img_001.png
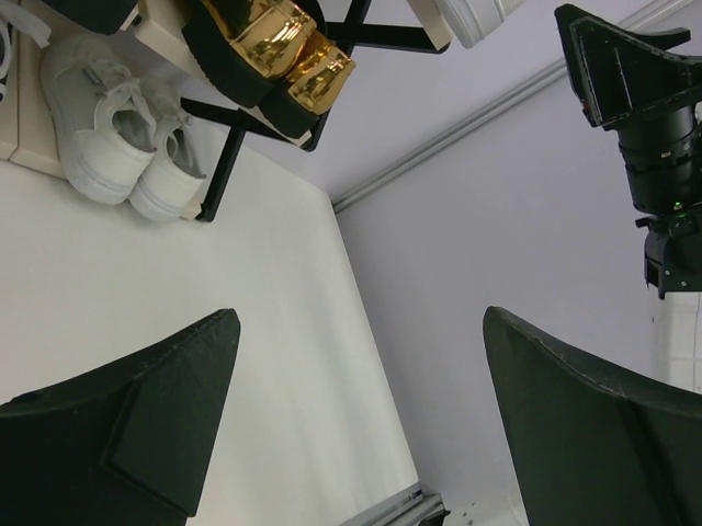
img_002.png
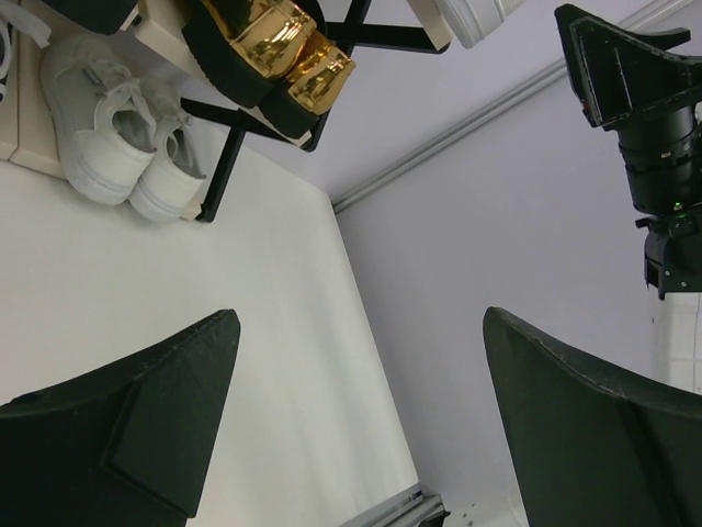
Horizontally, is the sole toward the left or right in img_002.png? left
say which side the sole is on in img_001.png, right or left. left
